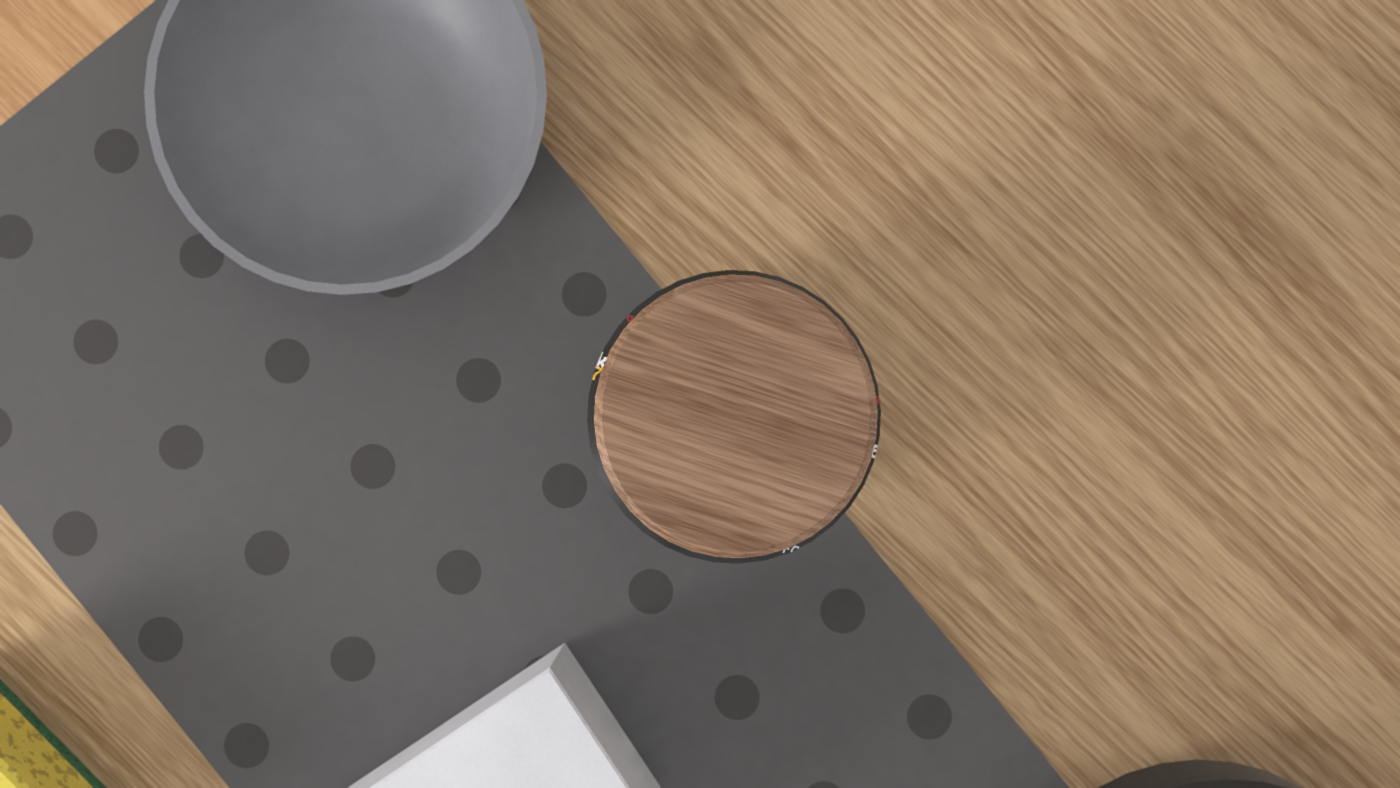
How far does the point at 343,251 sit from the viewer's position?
47.9 centimetres

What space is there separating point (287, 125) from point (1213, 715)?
350 mm

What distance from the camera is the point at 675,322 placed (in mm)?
362

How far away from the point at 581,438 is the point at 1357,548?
0.821 ft

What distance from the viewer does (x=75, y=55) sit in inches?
50.05

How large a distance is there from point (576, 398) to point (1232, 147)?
0.739 ft

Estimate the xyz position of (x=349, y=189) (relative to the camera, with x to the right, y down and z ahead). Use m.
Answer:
(-0.111, -0.065, 0.489)

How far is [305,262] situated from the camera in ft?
1.545

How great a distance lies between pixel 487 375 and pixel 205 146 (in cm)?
11.2

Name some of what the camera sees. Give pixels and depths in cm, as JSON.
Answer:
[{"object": "bowl", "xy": [345, 131], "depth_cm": 48.9}]

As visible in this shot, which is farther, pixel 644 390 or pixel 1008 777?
pixel 1008 777

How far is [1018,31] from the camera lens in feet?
1.624

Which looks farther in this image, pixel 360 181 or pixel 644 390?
pixel 360 181

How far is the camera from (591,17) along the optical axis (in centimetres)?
49.5

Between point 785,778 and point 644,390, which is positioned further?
point 785,778

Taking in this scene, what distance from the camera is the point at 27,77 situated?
1271 millimetres

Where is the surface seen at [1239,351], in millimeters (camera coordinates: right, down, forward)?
(173, -14, 493)

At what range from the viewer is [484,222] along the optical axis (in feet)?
1.511
